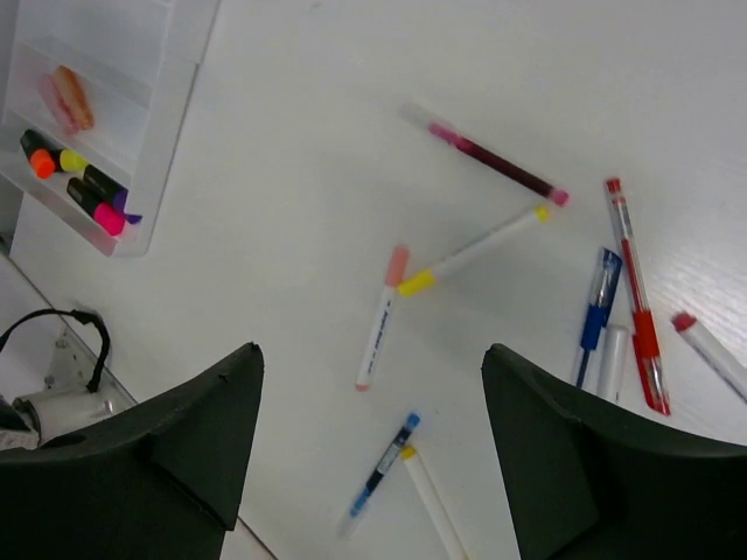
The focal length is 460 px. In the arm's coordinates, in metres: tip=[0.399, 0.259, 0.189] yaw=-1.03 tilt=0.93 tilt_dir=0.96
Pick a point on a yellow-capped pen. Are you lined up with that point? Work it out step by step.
Yellow-capped pen: at (428, 277)
Going straight down, the gripper lands at: (510, 306)
Gap right in the picture ≈ -0.060 m
Gap up in the picture ≈ 0.021 m
Picture right, in the arm's axes = (cos(yaw), sin(yaw)) = (cos(-1.03), sin(-1.03)) = (0.515, -0.857)
Picture up, in the arm's axes = (-sin(yaw), cos(yaw)) = (0.857, 0.515)
Move = gap right * picture right + gap up * picture up = -0.060 * (0.515, -0.857) + 0.021 * (0.857, 0.515) = (-0.013, 0.062) m
Target = tip + move = (0.399, 0.259) + (-0.013, 0.062) = (0.386, 0.321) m
Distance to move = sqrt((-0.013)^2 + 0.062^2) = 0.063 m
Lined up (within 0.02 m)? 0.063 >= 0.02, so no
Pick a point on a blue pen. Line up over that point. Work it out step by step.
Blue pen: at (390, 455)
Going straight down, the gripper lands at: (510, 306)
Gap right in the picture ≈ -0.094 m
Gap up in the picture ≈ -0.124 m
Picture right, in the arm's axes = (cos(yaw), sin(yaw)) = (cos(-1.03), sin(-1.03)) = (0.515, -0.857)
Picture up, in the arm's axes = (-sin(yaw), cos(yaw)) = (0.857, 0.515)
Move = gap right * picture right + gap up * picture up = -0.094 * (0.515, -0.857) + (-0.124) * (0.857, 0.515) = (-0.155, 0.017) m
Target = tip + move = (0.399, 0.259) + (-0.155, 0.017) = (0.244, 0.276) m
Distance to move = sqrt((-0.155)^2 + 0.017^2) = 0.156 m
Lined up before moving (within 0.02 m)? 0.156 >= 0.02, so no
